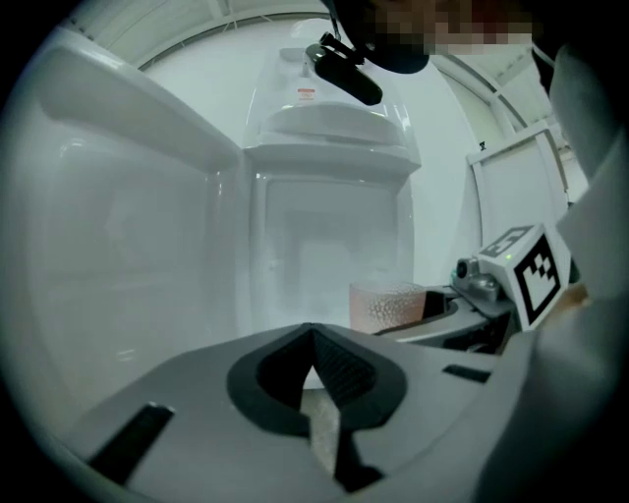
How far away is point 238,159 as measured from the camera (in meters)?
0.172

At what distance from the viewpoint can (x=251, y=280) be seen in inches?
8.41

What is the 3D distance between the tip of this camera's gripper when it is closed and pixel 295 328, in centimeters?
2.5

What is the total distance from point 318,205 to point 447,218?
22.65 inches

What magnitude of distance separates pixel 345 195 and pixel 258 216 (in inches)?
5.86

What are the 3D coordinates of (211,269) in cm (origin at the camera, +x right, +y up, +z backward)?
(-13.1, -2.3, -16.7)

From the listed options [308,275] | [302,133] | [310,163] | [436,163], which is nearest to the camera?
[302,133]

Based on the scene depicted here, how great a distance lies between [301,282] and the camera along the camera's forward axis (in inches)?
11.98

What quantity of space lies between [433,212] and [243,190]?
630 millimetres

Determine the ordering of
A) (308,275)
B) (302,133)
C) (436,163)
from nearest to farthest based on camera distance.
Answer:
(302,133)
(308,275)
(436,163)

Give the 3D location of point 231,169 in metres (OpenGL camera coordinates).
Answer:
(-0.113, 0.113, -0.172)

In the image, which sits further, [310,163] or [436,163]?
[436,163]

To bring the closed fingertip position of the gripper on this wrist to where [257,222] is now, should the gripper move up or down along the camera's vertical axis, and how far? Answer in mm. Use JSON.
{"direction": "up", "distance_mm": 99}

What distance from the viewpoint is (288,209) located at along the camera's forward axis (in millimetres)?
243

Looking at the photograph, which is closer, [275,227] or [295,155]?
[295,155]

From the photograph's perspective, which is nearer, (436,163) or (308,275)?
(308,275)

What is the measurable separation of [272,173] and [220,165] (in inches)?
3.26

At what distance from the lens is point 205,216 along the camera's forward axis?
0.159 meters

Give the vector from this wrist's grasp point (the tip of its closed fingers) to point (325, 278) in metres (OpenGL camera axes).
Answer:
(0.016, -0.003, -0.199)

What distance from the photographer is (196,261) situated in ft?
0.497

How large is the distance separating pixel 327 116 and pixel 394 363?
259 millimetres

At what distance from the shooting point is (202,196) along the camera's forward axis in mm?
153

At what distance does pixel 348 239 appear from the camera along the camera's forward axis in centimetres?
27.3

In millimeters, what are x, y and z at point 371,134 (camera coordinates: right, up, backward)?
(85, 174, -176)

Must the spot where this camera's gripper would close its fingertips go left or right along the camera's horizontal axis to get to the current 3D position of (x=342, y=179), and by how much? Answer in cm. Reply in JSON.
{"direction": "right", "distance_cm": 3.9}

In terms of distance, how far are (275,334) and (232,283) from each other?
0.127m

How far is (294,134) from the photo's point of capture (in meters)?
0.174
